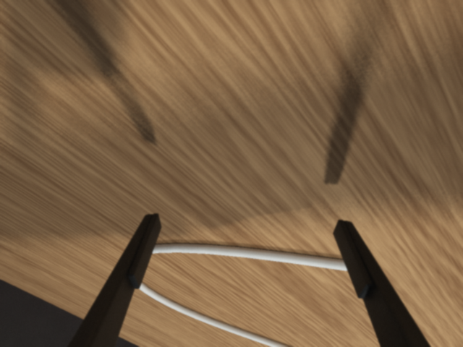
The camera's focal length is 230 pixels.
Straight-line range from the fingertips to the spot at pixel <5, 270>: 16.1 inches.
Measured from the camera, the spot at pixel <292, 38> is 3.4 inches away.
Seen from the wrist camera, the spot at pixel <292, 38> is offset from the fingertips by 0.6 inches to the right.
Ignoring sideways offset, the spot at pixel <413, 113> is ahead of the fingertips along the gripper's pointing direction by 0.5 inches.
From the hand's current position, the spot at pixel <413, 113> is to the right.
